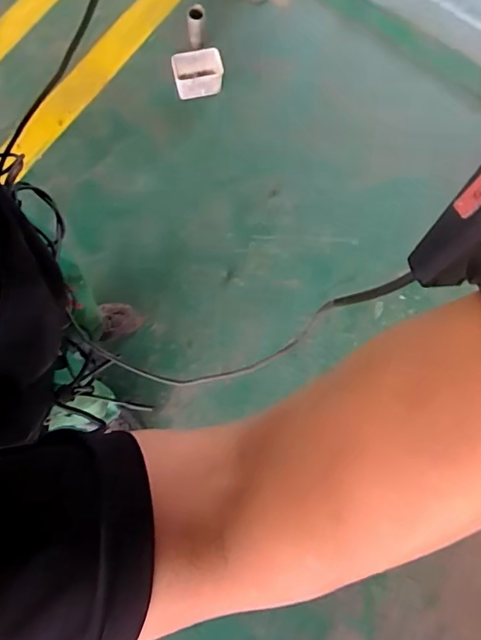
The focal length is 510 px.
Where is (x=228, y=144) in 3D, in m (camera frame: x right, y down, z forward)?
(-0.041, -0.586, 1.685)

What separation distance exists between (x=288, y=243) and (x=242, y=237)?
14.8cm

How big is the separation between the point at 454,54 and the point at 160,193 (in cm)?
109.7

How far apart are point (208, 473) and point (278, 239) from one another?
143.3 centimetres

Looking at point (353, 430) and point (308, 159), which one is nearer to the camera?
point (353, 430)

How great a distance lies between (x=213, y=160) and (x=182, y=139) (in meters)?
0.12

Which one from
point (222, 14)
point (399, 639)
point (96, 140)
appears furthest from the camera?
point (222, 14)

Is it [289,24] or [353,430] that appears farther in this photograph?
[289,24]

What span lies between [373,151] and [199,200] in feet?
1.98

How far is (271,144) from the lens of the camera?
1.71m

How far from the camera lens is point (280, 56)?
5.867 ft

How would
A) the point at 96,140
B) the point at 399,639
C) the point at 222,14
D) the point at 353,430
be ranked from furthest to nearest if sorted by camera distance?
the point at 222,14 → the point at 96,140 → the point at 399,639 → the point at 353,430

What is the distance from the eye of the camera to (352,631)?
1.45 metres

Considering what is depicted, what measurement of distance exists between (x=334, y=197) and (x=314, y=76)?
474 millimetres

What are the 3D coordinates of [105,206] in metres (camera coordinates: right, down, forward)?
(-0.427, -0.361, 1.603)

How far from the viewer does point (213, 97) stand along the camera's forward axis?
1712 mm

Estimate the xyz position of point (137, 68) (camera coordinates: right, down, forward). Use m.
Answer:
(-0.338, -0.828, 1.666)

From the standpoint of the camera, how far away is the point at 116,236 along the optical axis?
161.3 cm

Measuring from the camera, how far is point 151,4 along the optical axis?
5.926ft

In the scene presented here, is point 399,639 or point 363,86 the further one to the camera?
point 363,86

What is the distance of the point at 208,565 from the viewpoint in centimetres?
19.3

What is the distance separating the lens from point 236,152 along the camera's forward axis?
5.517 ft

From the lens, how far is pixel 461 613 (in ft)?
4.75
